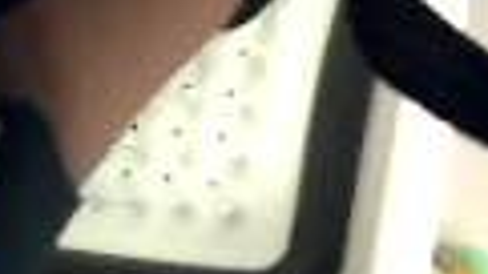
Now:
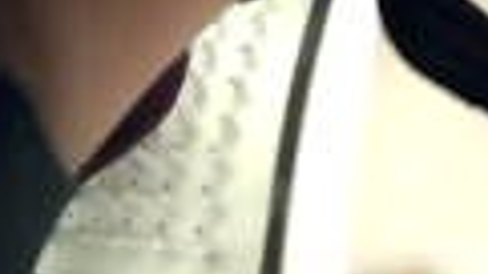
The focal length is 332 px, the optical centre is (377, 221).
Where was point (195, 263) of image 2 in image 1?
[218, 223]
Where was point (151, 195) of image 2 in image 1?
[166, 144]
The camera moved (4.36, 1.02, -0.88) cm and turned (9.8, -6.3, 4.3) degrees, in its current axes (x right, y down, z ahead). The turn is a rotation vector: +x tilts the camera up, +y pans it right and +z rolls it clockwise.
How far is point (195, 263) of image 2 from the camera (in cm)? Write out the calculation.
Same point in image 1: (218, 223)
Lens distortion: too large to triangulate
Depth ≈ 17.7 cm
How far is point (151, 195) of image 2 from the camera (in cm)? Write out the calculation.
Same point in image 1: (166, 144)
Lens distortion: too large to triangulate
Depth ≈ 17.2 cm
